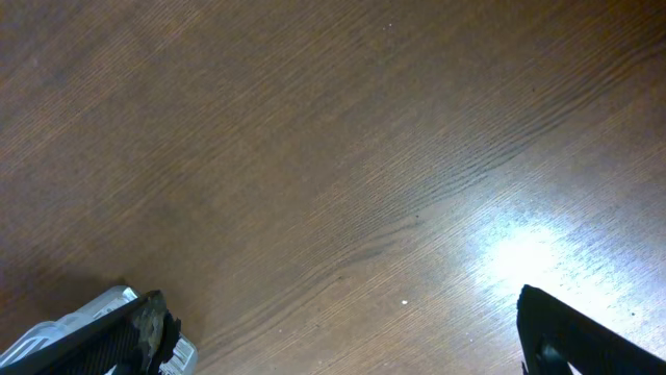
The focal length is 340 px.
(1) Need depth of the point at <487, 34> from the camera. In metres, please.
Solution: 0.310 m
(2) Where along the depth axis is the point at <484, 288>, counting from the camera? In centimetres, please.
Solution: 34.8 cm
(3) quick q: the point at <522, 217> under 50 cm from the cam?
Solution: Yes
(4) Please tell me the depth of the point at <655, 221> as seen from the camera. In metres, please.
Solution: 0.342 m
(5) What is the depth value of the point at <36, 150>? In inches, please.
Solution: 12.4 in
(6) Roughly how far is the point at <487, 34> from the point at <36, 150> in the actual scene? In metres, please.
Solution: 0.434 m
